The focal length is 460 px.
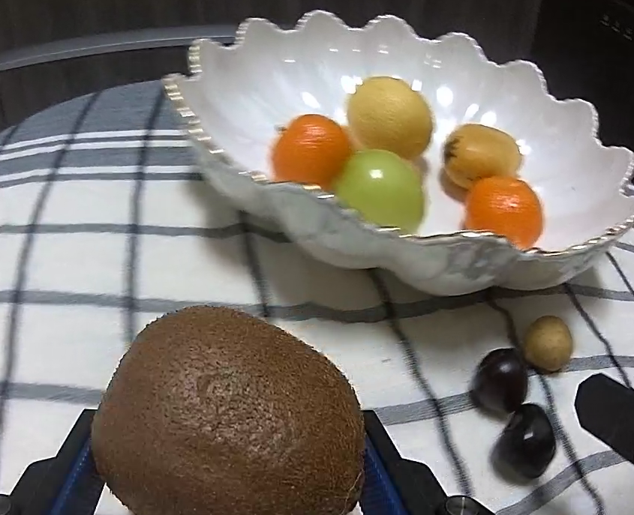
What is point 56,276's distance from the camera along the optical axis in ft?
0.675

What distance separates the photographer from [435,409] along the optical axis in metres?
0.181

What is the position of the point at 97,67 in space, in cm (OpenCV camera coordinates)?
(-36.5, -34.4, 69.0)

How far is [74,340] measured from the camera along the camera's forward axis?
0.180m

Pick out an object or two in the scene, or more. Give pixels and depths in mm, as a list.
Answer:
- white scalloped bowl (578, 151): 282 mm
- brown kiwi (229, 443): 79 mm
- checked cloth (23, 270): 205 mm

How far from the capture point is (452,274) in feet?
0.576

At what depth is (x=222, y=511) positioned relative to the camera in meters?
0.076

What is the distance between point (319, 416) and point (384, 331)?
0.406ft

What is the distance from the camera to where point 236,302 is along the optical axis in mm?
210

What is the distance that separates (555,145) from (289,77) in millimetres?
202

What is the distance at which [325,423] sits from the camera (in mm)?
88

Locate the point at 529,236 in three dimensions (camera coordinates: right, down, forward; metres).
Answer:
(0.113, -0.013, 0.226)

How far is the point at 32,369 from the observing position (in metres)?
0.166

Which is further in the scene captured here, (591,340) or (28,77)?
(28,77)

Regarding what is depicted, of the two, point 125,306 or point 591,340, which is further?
point 591,340

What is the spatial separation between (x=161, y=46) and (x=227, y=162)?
2.094 ft

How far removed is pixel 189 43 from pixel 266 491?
30.17 inches

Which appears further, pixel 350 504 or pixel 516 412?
pixel 516 412
